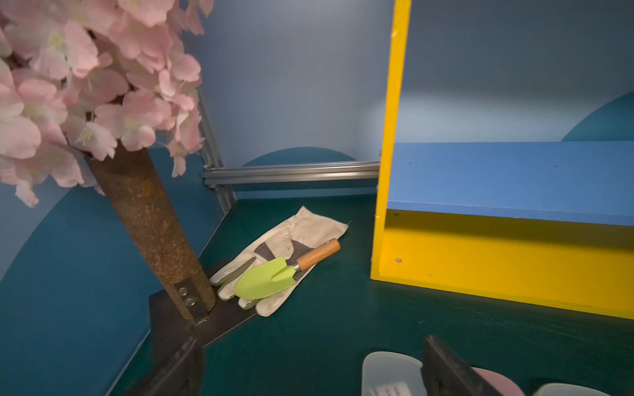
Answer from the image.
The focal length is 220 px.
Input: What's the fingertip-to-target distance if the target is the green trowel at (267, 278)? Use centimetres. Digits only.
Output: 28.6
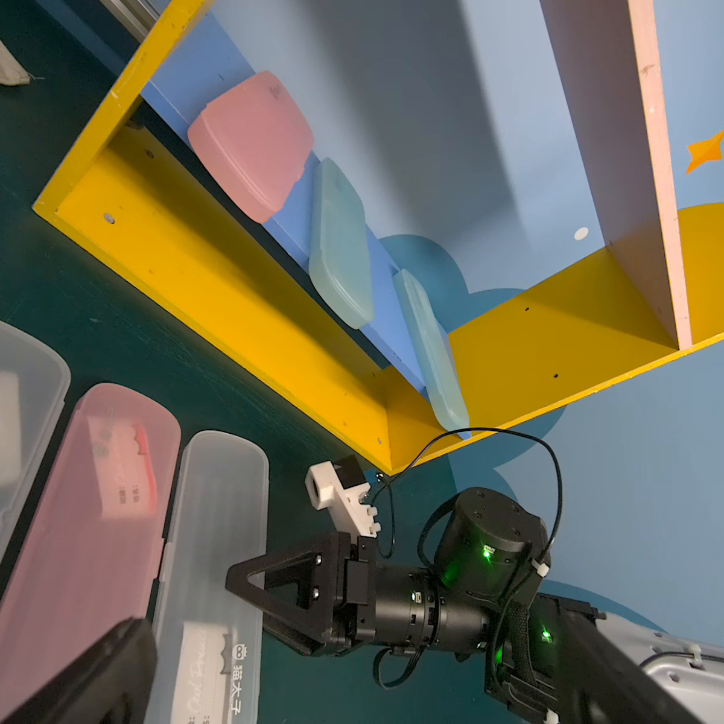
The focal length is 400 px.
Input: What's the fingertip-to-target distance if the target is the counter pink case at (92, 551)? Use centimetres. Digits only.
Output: 22.8
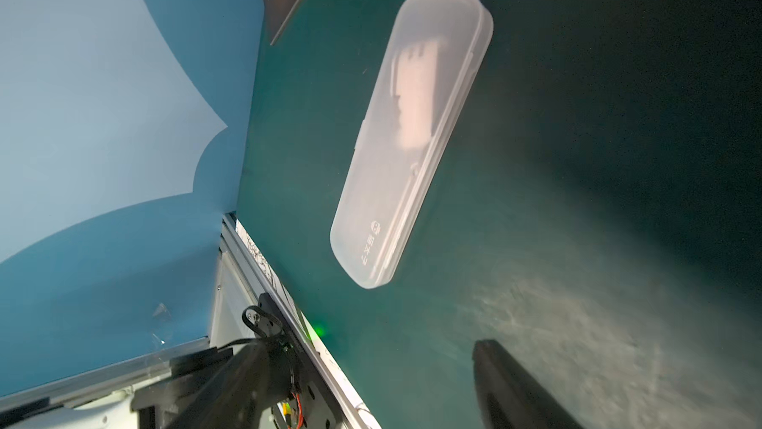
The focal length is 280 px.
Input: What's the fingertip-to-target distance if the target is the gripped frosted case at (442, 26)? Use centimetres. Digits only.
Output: 18.6
